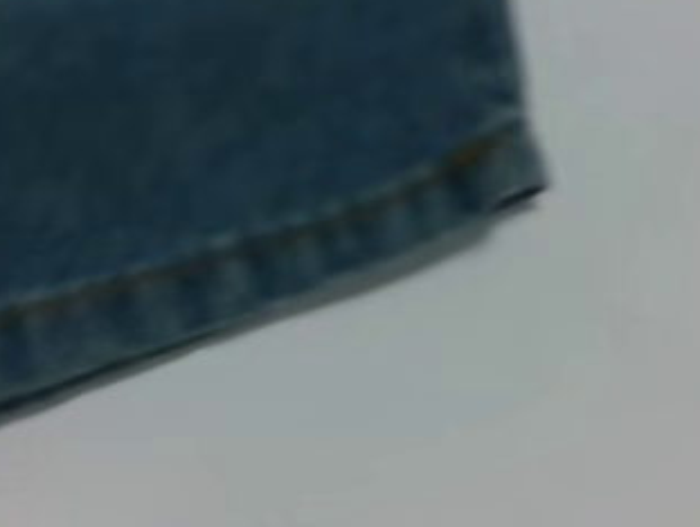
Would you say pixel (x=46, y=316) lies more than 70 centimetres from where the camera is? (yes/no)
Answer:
no
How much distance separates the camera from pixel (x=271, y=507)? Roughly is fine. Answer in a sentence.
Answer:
The distance between the lens and pixel (x=271, y=507) is 29 centimetres.
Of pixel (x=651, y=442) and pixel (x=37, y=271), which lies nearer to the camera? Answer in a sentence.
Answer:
Comparing pixel (x=651, y=442) and pixel (x=37, y=271), the smaller distance from the camera belongs to pixel (x=37, y=271).
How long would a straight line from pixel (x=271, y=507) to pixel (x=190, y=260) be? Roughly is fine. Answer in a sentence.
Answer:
Between pixel (x=271, y=507) and pixel (x=190, y=260), the distance is 6 centimetres.
